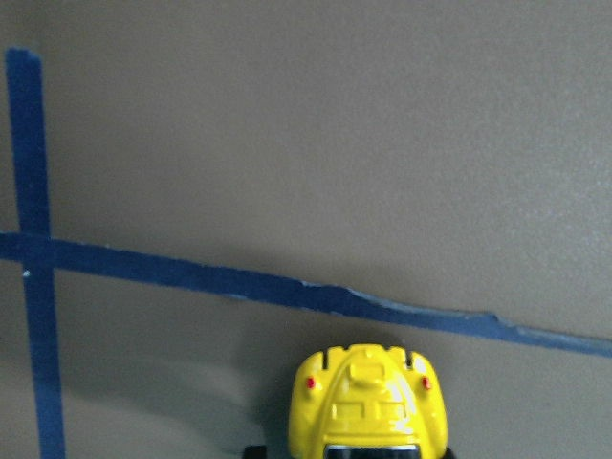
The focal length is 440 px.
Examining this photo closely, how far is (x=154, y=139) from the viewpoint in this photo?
0.412 ft

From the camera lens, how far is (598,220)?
0.413 feet

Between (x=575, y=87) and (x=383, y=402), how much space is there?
9.7 cm

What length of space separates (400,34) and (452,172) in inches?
1.55

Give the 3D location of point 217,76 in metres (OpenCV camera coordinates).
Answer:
(-0.024, -0.041, 0.119)

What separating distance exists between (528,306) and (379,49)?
89 mm

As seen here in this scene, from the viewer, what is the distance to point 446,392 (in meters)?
0.148

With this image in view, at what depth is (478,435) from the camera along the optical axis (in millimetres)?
152

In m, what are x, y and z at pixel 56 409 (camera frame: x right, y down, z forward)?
(-0.091, 0.066, 0.160)

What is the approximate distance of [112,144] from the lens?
127 millimetres

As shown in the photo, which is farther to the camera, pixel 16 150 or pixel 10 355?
pixel 10 355

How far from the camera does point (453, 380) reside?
0.146 meters

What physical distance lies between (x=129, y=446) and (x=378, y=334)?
0.336ft

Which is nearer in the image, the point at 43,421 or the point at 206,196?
the point at 206,196

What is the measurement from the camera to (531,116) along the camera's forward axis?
0.387ft

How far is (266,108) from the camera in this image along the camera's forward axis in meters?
0.121

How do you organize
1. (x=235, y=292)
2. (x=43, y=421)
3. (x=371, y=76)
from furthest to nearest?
(x=43, y=421)
(x=235, y=292)
(x=371, y=76)

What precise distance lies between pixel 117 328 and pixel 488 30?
5.58 inches

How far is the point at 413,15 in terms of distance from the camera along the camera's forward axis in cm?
11.2

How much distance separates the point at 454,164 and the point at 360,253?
0.121ft

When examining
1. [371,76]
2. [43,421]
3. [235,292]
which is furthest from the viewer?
[43,421]

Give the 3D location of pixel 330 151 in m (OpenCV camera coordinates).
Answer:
(0.007, -0.021, 0.124)
